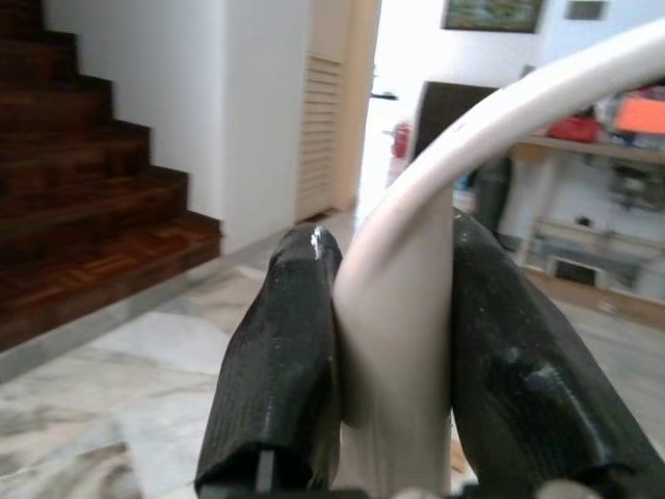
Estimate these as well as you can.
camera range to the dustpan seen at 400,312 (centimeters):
6.3
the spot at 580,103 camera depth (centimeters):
8.0
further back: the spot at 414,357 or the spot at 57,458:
spot at 57,458
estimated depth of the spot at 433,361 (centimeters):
6.8
